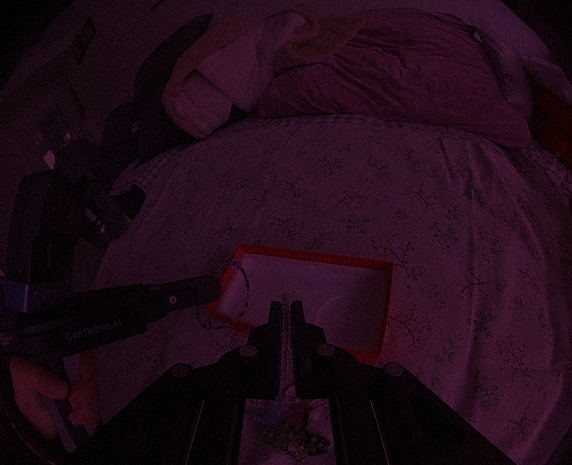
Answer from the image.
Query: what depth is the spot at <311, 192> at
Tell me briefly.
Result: It's 351 mm away.
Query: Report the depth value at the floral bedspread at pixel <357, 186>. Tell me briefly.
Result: I'd say 328 mm.
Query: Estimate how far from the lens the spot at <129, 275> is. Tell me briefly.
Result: Close to 393 mm.
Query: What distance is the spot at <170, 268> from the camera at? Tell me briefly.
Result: Somewhere near 350 mm.
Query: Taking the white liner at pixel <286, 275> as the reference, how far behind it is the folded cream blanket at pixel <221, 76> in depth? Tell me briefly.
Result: That's about 260 mm.
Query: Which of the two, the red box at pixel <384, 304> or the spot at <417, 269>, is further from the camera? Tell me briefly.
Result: My answer is the spot at <417, 269>.
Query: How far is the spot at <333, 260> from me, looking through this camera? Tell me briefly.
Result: 226 mm.
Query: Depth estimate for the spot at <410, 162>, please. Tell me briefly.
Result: Depth: 307 mm.
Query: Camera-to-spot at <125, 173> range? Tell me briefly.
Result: The camera is 862 mm from the spot at <125, 173>.
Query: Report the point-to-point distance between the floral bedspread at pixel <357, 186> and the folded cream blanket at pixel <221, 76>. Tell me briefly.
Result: About 575 mm apart.
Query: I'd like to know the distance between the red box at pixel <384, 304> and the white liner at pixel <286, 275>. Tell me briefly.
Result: I'd say 110 mm.
